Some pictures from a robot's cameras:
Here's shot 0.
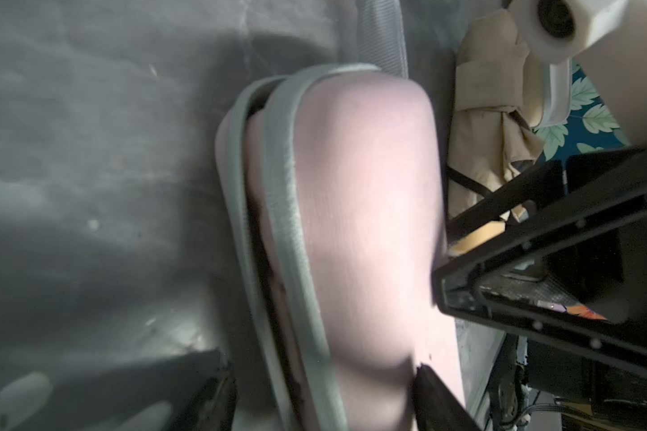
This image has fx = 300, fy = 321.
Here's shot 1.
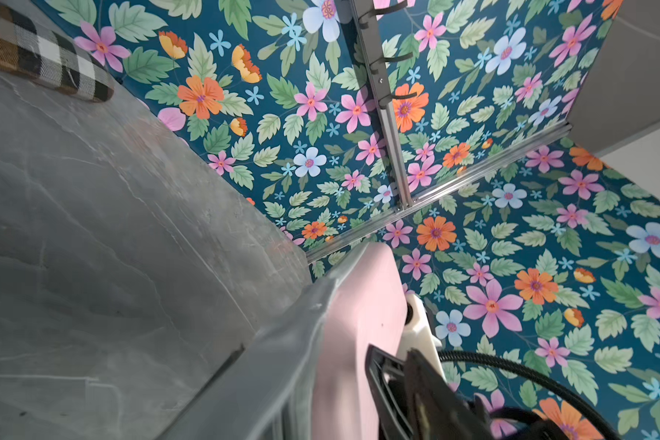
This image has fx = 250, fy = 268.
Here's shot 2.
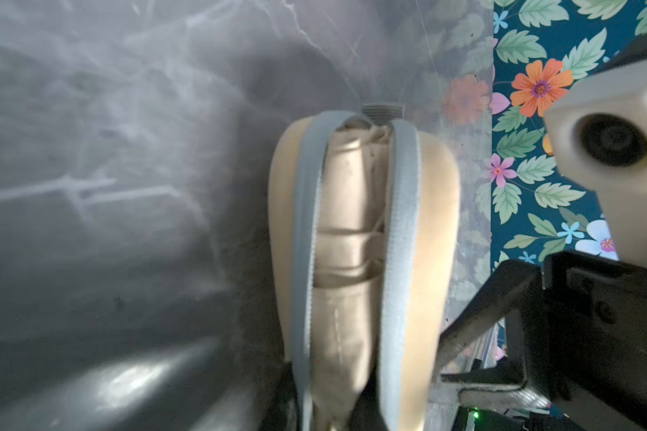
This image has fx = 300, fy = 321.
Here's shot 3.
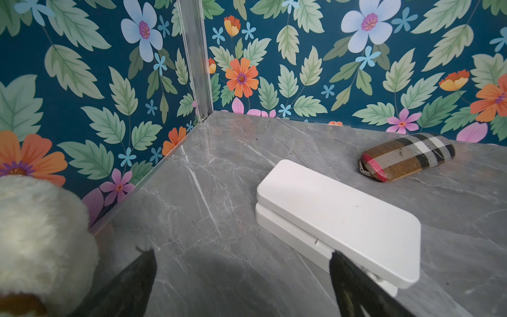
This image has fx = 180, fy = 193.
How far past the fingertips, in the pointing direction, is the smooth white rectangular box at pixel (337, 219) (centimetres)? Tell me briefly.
6.1 cm ahead.

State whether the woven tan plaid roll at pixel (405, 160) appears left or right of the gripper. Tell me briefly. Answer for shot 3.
right

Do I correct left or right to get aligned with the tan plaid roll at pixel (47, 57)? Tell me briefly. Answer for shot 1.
From what I can see, left.

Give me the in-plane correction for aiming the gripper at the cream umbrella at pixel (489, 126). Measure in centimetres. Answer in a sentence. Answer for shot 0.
Move the gripper 11.2 cm to the right and 4.3 cm up.

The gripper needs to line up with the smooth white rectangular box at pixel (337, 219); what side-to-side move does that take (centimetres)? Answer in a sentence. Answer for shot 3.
It's 8.7 cm to the right.

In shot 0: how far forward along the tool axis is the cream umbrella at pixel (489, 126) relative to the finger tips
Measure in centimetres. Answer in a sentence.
That'd be 14.9 cm.

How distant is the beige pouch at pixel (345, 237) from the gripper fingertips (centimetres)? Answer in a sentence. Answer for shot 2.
It measures 4.9 cm.

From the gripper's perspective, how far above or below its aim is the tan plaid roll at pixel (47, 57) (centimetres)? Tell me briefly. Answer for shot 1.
Around 11.6 cm up, I think.

